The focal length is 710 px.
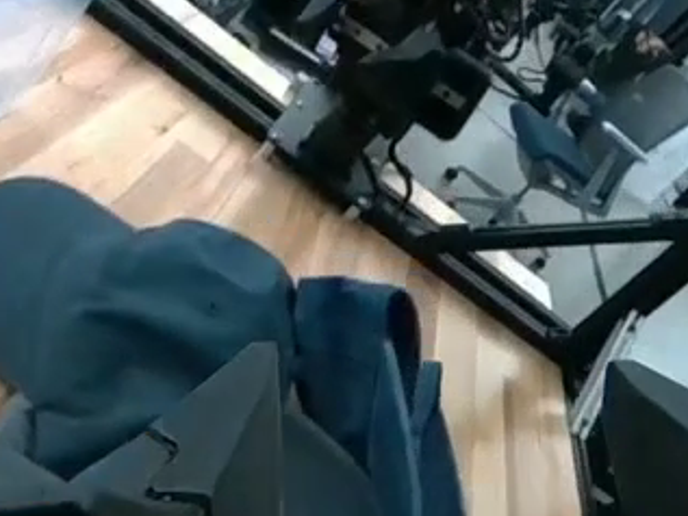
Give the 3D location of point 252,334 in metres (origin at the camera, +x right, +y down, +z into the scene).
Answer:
(-0.049, 0.043, 0.401)

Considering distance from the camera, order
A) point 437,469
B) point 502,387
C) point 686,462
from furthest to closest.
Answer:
point 502,387
point 437,469
point 686,462

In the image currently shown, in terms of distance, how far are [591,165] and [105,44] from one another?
287.6cm

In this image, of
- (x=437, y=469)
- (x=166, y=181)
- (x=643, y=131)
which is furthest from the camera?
(x=643, y=131)

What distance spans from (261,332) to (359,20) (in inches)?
10.55

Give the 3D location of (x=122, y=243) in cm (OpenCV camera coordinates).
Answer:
(-12.1, -0.8, 40.8)

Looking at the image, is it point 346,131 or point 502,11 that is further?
point 346,131

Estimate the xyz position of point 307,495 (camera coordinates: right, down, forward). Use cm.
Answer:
(-2.1, 14.3, 42.6)

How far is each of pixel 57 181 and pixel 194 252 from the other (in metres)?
0.170

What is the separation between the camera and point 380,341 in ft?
1.370

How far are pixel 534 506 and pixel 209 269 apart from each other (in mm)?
371

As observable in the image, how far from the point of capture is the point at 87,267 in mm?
397

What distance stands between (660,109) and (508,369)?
307.8 cm

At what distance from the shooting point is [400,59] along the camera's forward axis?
19.50 inches

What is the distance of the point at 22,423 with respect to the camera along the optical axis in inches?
14.18

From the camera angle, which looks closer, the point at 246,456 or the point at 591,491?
the point at 246,456

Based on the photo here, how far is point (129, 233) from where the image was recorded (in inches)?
17.06

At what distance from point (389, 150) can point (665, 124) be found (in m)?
2.997

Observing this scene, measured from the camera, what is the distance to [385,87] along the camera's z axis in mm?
512

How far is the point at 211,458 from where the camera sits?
7.1cm

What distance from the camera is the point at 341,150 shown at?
0.734 m

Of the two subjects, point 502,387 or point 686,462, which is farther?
point 502,387

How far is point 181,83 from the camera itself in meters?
0.733
